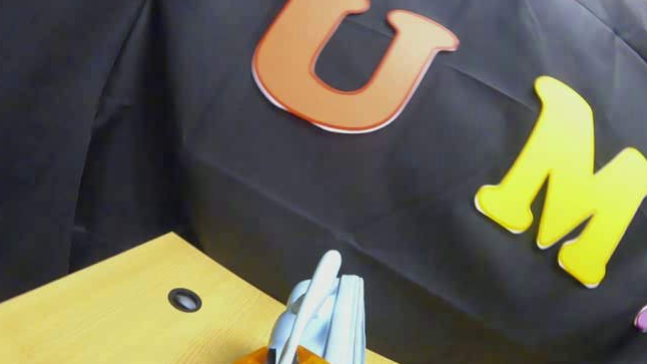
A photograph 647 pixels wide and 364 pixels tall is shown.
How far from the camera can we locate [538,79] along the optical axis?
39.2 cm

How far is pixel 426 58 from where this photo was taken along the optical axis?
43.2 cm

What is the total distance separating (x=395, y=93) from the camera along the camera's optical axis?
1.455 feet

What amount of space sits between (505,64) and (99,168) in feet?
2.446

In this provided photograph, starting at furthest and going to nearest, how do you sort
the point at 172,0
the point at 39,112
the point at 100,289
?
the point at 172,0 → the point at 39,112 → the point at 100,289

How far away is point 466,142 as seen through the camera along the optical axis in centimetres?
42.8

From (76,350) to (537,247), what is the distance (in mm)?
643

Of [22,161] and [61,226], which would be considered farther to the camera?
[61,226]

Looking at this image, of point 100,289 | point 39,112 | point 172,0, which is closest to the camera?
point 100,289

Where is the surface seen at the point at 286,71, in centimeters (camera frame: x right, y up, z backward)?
(-5.3, 19.6, -46.7)

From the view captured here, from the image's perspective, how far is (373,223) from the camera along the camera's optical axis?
46.2cm

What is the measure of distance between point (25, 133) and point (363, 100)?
0.576 m

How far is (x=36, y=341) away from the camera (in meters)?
0.188

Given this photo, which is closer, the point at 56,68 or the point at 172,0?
the point at 56,68

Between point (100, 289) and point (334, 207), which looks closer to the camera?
point (100, 289)

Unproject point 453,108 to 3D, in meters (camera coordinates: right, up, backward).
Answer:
(0.191, 0.124, -0.429)

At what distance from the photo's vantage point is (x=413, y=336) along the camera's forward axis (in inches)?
18.72

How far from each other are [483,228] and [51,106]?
747mm

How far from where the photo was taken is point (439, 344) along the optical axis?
18.41 inches

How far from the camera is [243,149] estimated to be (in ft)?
1.597

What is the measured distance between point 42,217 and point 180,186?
1.005 feet

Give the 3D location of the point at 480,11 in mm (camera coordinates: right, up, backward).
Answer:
(263, 321, -403)

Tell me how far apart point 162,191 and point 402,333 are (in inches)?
20.47
